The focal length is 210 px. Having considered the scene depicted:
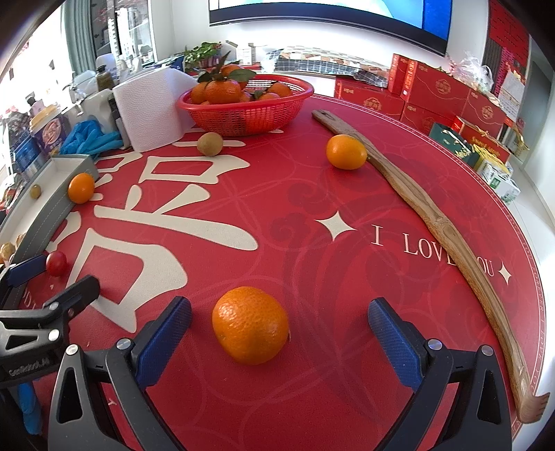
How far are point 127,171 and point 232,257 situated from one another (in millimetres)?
185

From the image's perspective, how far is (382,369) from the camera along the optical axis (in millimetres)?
91

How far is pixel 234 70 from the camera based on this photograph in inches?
7.76

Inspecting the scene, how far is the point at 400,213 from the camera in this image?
159 mm

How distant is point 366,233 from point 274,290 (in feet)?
0.255

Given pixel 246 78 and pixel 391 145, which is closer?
pixel 246 78

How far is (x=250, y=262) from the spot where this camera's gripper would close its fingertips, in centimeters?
2.8

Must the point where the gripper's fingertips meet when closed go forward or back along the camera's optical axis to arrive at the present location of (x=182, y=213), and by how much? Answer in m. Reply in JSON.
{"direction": "forward", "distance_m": 0.026}

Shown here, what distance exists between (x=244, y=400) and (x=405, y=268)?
0.422 feet

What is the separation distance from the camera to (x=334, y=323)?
108 millimetres

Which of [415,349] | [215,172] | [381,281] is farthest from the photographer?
[215,172]

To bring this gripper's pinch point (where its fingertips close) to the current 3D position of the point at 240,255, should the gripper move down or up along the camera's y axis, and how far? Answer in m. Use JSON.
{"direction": "up", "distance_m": 0.025}

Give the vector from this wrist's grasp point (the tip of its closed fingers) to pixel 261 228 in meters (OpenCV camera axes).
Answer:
(-0.014, -0.042, 0.018)

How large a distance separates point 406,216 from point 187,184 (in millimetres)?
193

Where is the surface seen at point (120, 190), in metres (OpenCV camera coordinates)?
(-0.169, -0.049, 0.177)

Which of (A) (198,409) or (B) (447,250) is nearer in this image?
(A) (198,409)

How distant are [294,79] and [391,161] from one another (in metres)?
0.177

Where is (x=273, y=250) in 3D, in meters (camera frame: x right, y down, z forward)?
(-0.004, 0.009, 0.136)

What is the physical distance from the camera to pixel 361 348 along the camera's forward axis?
9.9cm

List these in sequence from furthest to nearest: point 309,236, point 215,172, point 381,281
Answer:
point 215,172, point 309,236, point 381,281

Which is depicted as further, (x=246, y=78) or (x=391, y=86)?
(x=391, y=86)

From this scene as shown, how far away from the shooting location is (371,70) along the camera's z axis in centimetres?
100.9

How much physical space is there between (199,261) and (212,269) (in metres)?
0.011

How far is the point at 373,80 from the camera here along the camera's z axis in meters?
1.045

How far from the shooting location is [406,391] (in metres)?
0.080

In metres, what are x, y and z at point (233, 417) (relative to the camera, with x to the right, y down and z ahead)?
(-0.023, 0.090, 0.077)

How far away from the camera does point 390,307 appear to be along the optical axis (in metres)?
0.092
